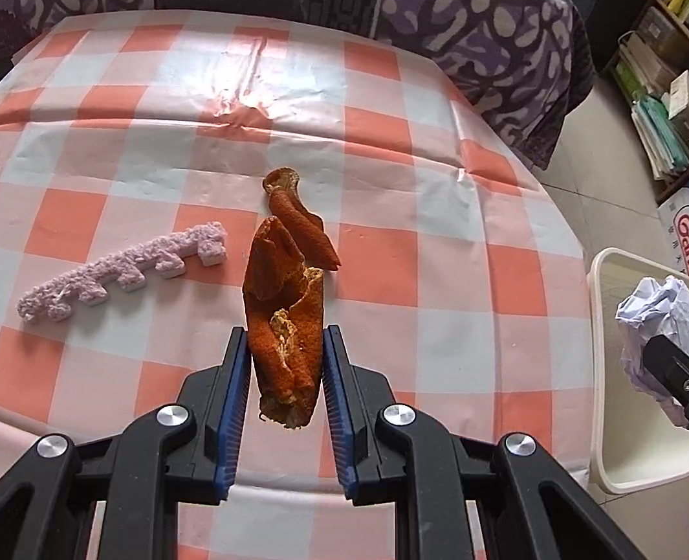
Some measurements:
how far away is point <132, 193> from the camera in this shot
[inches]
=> 9.9 inches.
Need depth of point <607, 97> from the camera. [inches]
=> 36.4 inches.
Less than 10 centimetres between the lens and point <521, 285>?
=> No.
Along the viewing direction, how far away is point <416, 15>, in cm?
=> 37.5 centimetres.
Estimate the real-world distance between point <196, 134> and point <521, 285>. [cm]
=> 27.3 centimetres.
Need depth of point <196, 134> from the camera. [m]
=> 0.269 metres.
